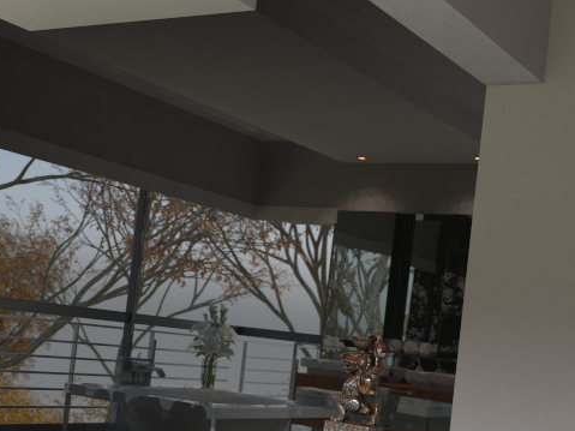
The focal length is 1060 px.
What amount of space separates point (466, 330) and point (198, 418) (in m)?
1.57

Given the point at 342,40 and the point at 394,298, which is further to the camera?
the point at 342,40

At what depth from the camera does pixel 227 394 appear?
223 inches

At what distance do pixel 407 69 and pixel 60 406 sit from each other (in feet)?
9.18

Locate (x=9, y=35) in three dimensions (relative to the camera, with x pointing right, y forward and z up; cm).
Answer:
(-181, 688, 117)

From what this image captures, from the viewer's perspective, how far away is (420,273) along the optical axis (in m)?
5.22

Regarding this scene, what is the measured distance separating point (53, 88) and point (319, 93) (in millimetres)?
1894

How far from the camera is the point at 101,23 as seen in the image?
6.47 meters

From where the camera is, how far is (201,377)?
5750mm

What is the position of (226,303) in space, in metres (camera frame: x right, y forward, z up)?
(-0.33, 5.74, -0.47)

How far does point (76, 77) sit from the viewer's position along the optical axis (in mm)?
6533

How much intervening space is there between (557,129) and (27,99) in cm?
336

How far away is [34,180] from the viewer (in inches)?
259

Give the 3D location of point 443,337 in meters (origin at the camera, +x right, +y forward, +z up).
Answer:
(0.74, 5.11, -0.58)

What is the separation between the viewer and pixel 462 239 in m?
5.14

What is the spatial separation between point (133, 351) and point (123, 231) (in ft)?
2.33

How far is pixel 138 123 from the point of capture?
245 inches

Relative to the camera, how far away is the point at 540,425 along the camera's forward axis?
4.82 meters

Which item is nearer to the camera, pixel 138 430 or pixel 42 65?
pixel 138 430

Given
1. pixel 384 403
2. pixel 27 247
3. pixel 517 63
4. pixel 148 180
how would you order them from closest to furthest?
pixel 517 63 → pixel 384 403 → pixel 148 180 → pixel 27 247

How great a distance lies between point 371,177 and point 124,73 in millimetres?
1785

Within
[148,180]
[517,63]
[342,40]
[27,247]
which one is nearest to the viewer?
[517,63]

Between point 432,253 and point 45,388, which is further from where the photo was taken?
point 45,388
